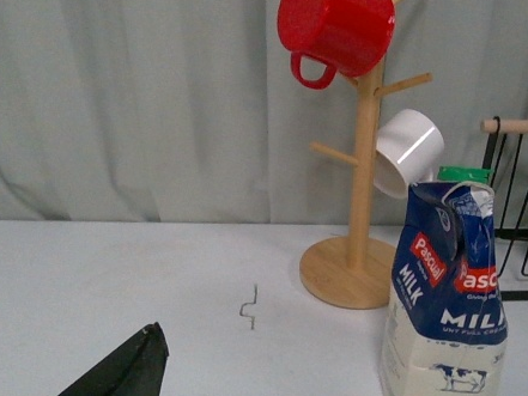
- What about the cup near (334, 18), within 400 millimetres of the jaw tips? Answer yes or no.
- Yes.
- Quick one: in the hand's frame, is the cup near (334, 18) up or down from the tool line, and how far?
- 29 millimetres up.
